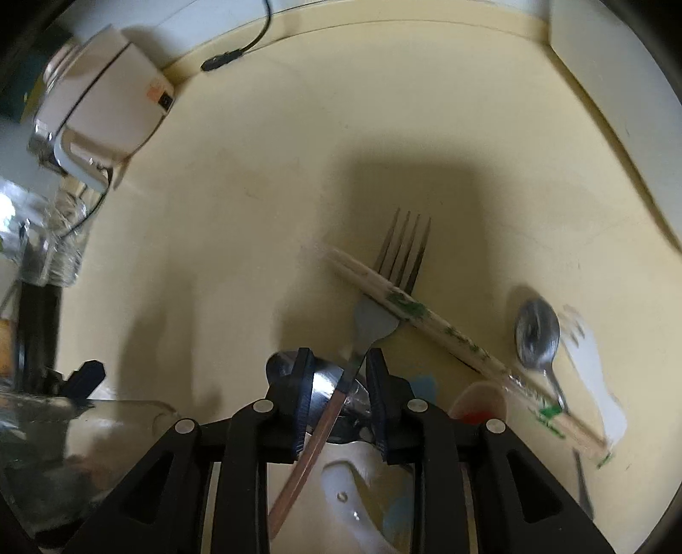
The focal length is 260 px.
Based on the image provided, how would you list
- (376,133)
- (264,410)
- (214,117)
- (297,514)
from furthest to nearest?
1. (214,117)
2. (376,133)
3. (297,514)
4. (264,410)

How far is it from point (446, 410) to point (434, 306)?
5.3cm

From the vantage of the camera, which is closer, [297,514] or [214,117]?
[297,514]

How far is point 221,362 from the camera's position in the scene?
149 mm

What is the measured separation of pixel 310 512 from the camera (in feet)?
0.385

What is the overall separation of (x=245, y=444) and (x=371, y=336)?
8.1 centimetres

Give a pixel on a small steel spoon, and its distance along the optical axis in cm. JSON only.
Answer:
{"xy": [537, 333], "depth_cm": 10.5}

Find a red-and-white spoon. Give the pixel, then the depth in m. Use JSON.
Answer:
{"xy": [478, 405], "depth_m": 0.106}

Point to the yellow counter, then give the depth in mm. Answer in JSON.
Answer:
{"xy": [256, 192], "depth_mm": 168}

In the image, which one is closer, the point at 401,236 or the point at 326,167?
the point at 401,236

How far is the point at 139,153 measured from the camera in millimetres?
243

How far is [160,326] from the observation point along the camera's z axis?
0.552 feet

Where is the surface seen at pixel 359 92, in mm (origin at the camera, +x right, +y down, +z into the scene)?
(17, -161, 168)

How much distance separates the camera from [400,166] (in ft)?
0.481

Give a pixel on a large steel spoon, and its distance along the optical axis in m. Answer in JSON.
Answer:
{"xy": [281, 362], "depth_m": 0.132}

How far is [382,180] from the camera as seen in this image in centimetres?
14.7

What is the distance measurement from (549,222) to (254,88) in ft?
0.939

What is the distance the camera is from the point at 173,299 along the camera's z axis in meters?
0.169

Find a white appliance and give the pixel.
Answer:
[102,111]

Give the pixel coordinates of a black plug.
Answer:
(222, 60)

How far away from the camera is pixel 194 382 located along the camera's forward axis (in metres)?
0.152

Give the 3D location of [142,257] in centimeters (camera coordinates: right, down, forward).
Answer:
(-17.8, -3.2, 19.0)
